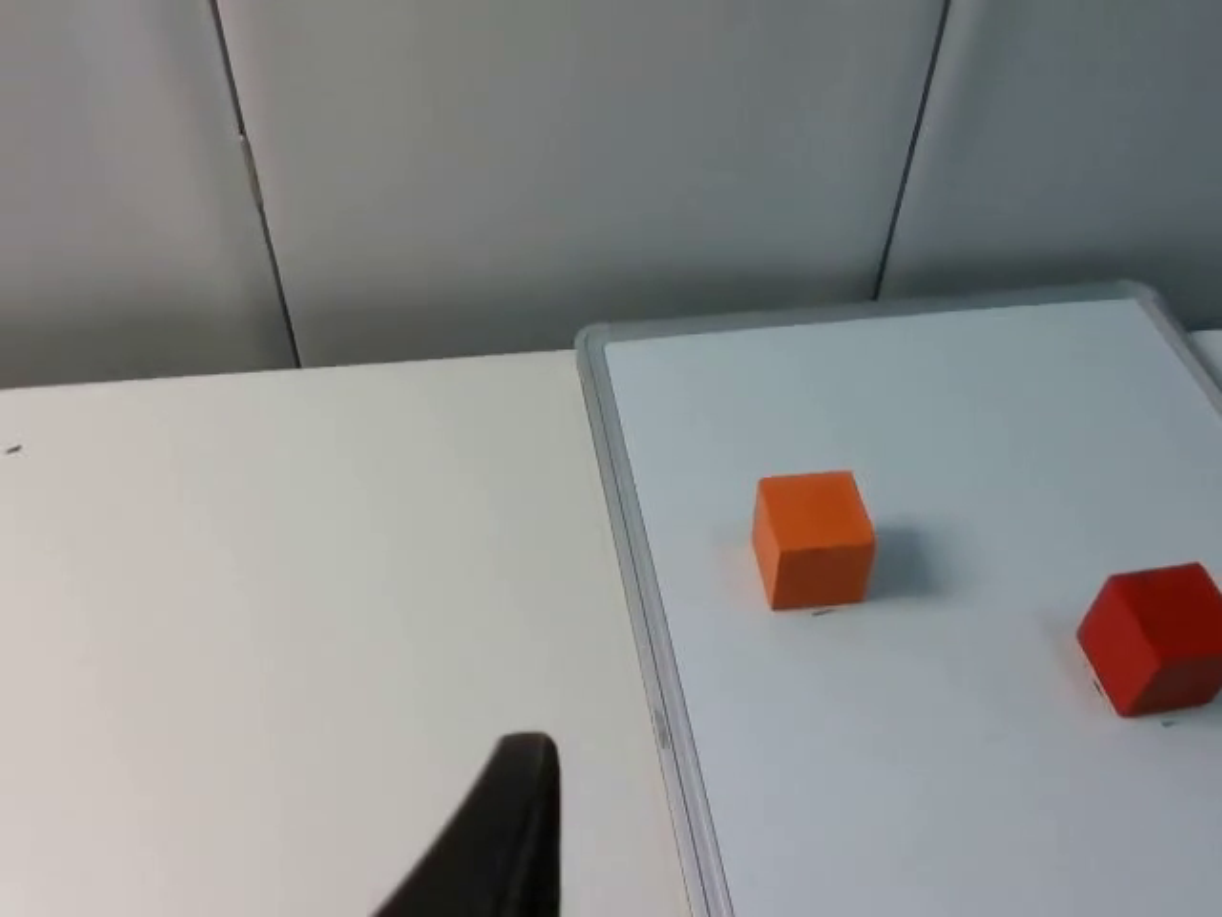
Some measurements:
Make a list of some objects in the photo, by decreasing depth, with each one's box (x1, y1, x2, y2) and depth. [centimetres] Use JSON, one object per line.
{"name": "whiteboard", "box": [0, 353, 687, 917], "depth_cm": 60.0}
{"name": "orange cube", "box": [752, 472, 876, 611], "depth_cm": 57.4}
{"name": "whiteboard", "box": [582, 285, 1222, 917], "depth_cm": 55.9}
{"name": "red cube", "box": [1077, 564, 1222, 716], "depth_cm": 53.9}

